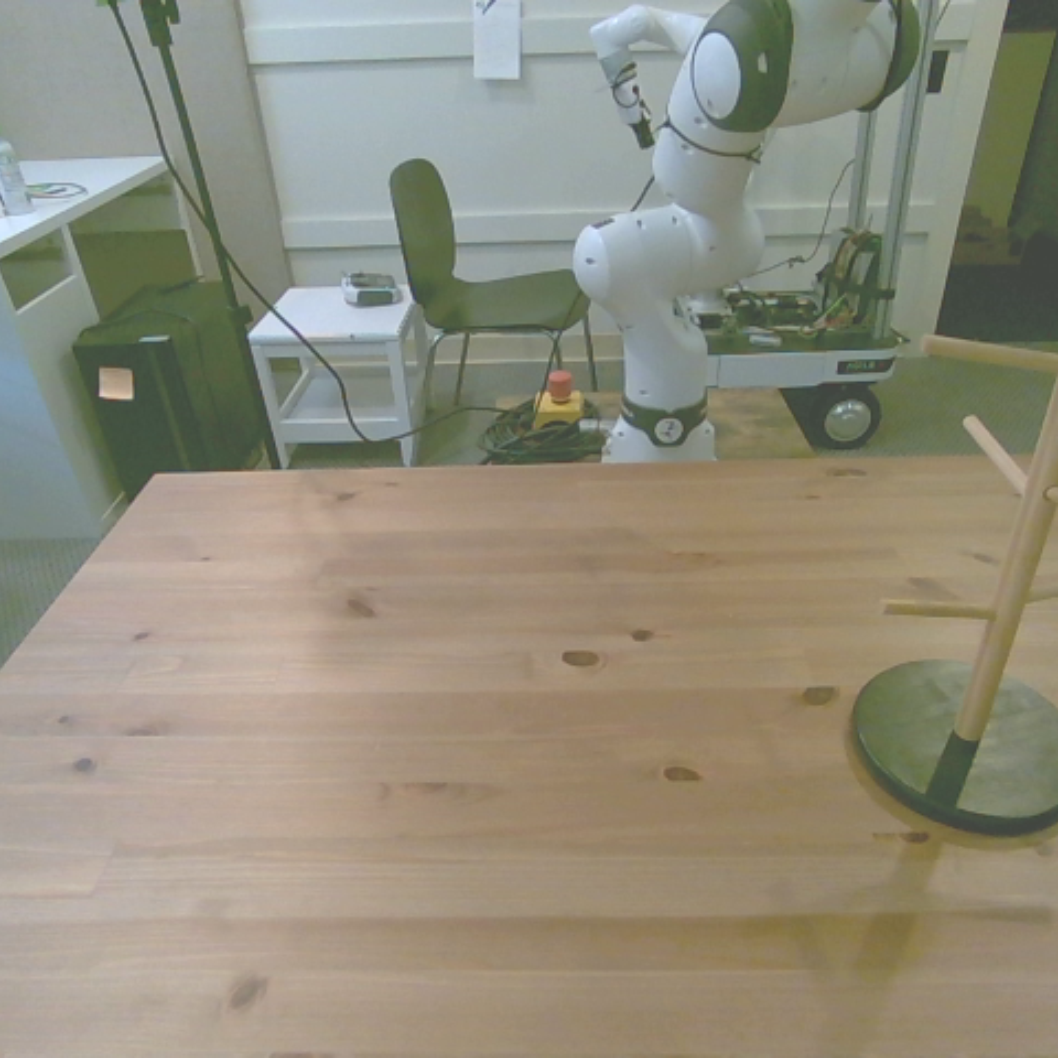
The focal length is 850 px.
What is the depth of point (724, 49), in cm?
72.2
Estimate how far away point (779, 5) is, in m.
0.699
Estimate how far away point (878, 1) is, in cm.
69.8
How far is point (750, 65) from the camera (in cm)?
71.4
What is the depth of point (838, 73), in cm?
74.2
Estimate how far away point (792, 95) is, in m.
0.741
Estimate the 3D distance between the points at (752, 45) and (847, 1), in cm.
8.0
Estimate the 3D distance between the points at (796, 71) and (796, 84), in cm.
1.1
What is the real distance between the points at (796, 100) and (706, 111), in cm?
7.9
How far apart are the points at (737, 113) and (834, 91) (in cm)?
9.1
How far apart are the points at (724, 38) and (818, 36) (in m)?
0.079
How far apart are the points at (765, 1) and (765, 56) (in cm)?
4.2
